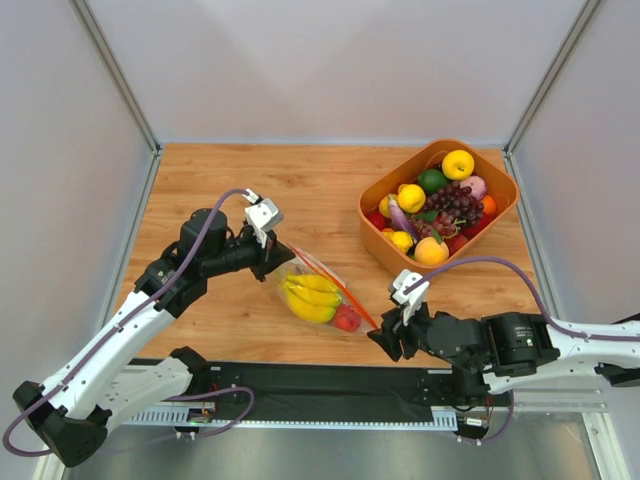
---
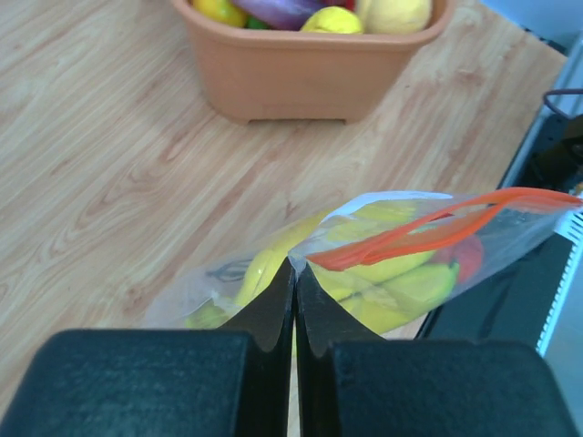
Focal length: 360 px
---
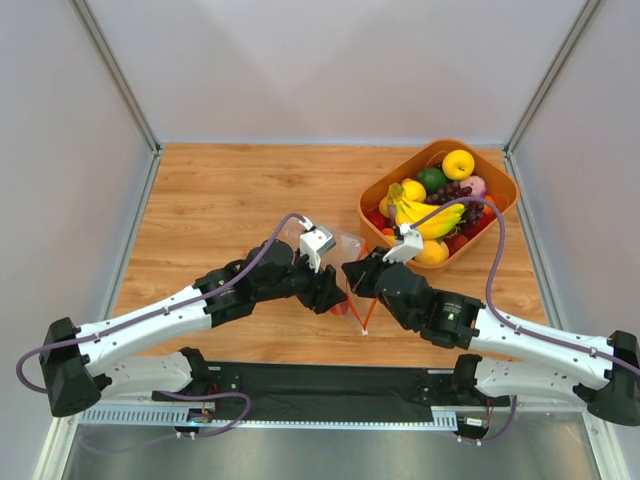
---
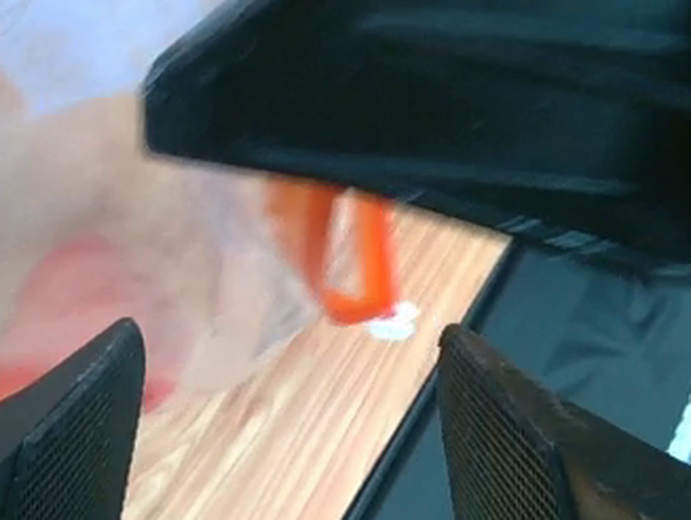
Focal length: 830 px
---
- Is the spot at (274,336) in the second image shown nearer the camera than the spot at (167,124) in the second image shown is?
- yes
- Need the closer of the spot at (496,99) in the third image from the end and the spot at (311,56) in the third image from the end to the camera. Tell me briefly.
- Going with the spot at (311,56) in the third image from the end.
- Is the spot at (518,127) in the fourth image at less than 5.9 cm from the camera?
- no
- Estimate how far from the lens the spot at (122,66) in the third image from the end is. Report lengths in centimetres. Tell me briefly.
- Roughly 45.7 cm.
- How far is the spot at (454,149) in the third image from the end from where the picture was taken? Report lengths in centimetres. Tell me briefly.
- Estimated at 48.8 cm.
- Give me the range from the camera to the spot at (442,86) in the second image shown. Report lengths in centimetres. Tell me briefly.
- Estimated at 52.2 cm.
